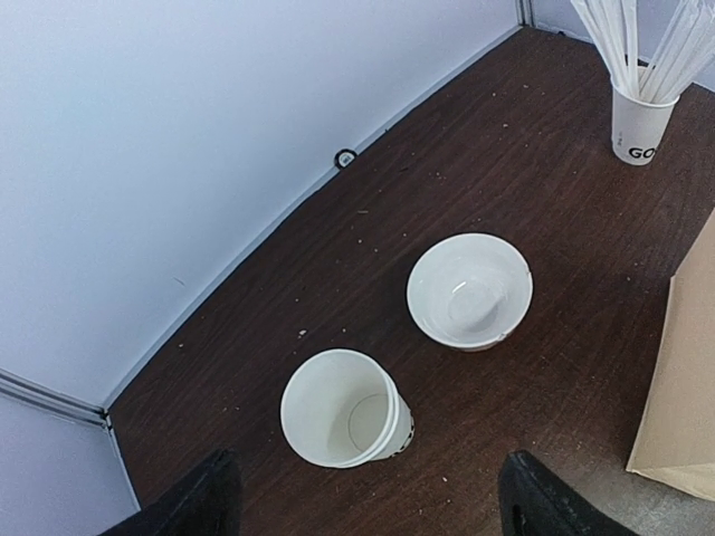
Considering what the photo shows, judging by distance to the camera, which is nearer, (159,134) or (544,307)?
(544,307)

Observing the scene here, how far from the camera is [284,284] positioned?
499 millimetres

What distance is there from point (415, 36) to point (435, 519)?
68.4 centimetres

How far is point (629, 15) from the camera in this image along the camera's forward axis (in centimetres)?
29.0

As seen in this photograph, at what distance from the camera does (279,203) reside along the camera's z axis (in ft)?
1.90

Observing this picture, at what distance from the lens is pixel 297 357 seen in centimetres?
43.6

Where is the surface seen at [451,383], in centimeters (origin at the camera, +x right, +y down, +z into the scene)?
(8.4, 10.5, 36.0)

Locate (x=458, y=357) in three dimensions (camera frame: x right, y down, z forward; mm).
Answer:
(93, 81, 371)

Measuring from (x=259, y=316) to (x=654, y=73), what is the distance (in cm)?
60.0

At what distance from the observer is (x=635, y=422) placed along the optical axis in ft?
0.90

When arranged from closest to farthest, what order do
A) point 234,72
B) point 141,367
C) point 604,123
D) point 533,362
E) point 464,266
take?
point 533,362, point 464,266, point 234,72, point 604,123, point 141,367

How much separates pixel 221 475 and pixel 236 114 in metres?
0.48

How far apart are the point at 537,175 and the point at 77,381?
0.77 meters

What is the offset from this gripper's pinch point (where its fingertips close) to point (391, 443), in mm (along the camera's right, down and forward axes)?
(17, 73, 175)

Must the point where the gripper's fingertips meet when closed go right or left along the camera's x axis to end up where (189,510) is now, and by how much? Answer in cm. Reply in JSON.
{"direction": "left", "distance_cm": 4.0}

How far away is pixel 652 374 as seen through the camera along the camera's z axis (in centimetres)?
28.6

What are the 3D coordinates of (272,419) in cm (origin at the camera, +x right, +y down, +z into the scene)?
(-11.1, 16.4, 40.7)

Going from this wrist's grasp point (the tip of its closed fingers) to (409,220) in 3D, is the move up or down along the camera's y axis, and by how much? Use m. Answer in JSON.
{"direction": "up", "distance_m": 0.128}

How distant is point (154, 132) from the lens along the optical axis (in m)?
0.40

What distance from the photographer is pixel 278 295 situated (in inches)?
19.44

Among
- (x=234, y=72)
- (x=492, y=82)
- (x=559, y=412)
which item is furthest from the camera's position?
(x=492, y=82)

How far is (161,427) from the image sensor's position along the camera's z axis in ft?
1.50

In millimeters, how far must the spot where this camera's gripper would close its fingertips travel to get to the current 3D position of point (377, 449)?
164

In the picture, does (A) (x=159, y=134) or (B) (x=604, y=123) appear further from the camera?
(B) (x=604, y=123)

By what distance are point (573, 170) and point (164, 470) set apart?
682 millimetres

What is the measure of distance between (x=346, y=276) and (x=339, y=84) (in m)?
0.30

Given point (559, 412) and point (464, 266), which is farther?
point (464, 266)
